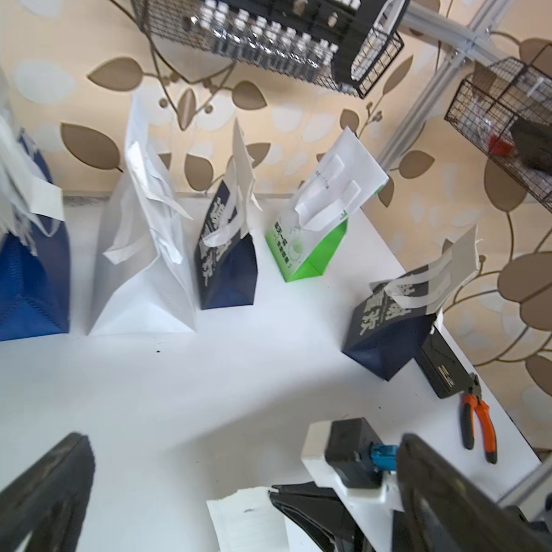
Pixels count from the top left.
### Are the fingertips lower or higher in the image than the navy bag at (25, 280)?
Lower

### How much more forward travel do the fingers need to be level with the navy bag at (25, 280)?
25.0 centimeters

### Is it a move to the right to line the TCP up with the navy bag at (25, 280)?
No

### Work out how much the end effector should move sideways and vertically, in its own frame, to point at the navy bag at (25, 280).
24.9 centimeters to the left, then 7.6 centimeters down

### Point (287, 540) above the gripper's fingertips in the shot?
No

